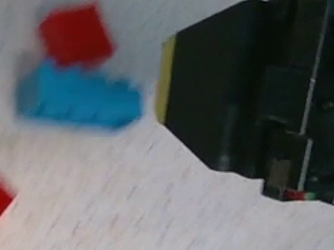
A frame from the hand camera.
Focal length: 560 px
How wide do my fingers need to spread to hold the small red square @ (76, 33)?
=> 37 mm or so.
Let me check the distance from the small red square @ (76, 33) to the long blue brick @ (79, 96).
=> The distance is about 41 mm.
Tell me the distance from the viewpoint to the long blue brick @ (79, 96).
=> I'd estimate 289 mm.
